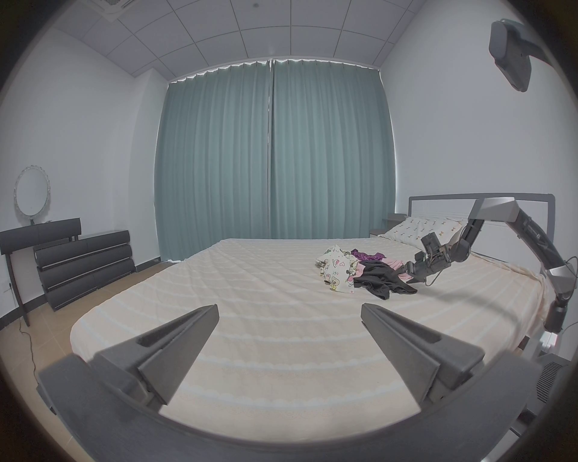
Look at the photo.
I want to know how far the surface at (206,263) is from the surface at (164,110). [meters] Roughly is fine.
2.6m
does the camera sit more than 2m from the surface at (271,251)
no
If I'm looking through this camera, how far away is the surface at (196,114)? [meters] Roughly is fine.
I'd estimate 1.6m.
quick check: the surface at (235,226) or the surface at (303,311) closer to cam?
Should be the surface at (303,311).
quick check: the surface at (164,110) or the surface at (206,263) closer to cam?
The surface at (206,263) is nearer the lens.
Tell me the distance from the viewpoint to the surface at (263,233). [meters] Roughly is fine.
About 1.8m from the camera.
